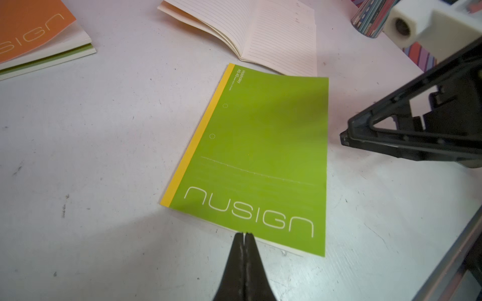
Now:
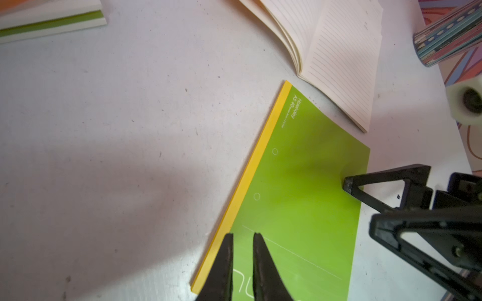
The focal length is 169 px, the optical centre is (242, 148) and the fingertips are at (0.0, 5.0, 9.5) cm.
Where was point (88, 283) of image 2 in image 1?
[81, 199]
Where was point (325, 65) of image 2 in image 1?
[264, 49]
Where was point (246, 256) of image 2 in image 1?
[207, 178]
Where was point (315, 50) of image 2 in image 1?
[251, 41]
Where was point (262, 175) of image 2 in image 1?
[217, 122]
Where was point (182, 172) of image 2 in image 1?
[150, 127]
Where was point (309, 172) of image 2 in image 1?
[261, 115]
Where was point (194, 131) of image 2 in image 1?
[158, 102]
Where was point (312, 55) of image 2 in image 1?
[249, 44]
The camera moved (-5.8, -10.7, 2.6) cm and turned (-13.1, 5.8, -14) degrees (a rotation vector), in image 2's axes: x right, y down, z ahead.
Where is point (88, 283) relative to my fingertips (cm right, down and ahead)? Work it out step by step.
Match in image 1: (81, 199)
Lens distortion: small
Without the rotation = (81, 199) rotated by (13.1, -5.8, 14) degrees = (44, 117)
Disparity in y = 117 - 283 = -166 px
Pixels from centre = 117 - 148 = -31 px
Depth = (focal length · move down - pixels from centre · move ahead) / disparity = (169 · (-10.7) - (-31) · 2.6) / (-166) = (-1808.3 - (-80.6)) / (-166) = -1727.7 / (-166) = 10.4 cm
Right of the camera ≈ -9.5 cm
Down from the camera ≈ 7.8 cm
From the fingertips = (right, down, depth) - fingertips = (-9.5, 7.8, 10.4) - (0.0, 5.0, 9.5) = (-9.5, 2.8, 0.9) cm
Between the fingers? no
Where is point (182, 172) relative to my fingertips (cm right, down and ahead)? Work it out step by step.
Match in image 1: (150, 127)
Lens distortion: small
Without the rotation = (150, 127) rotated by (13.1, -5.8, 14) degrees = (133, 56)
Disparity in y = 56 - 172 = -116 px
Pixels from centre = 56 - 148 = -92 px
Depth = (focal length · move down - pixels from centre · move ahead) / disparity = (169 · (-10.7) - (-92) · 2.6) / (-116) = (-1808.3 - (-239.2)) / (-116) = -1569.1 / (-116) = 13.5 cm
Right of the camera = (x - centre x) · depth / focal length = (182 - 242) · 13.5 / 169 = -4.8 cm
Down from the camera = (y - centre y) · depth / focal length = (172 - 148) · 13.5 / 169 = 1.9 cm
From the fingertips = (right, down, depth) - fingertips = (-4.8, 1.9, 13.5) - (0.0, 5.0, 9.5) = (-4.8, -3.1, 4.0) cm
Between the fingers? no
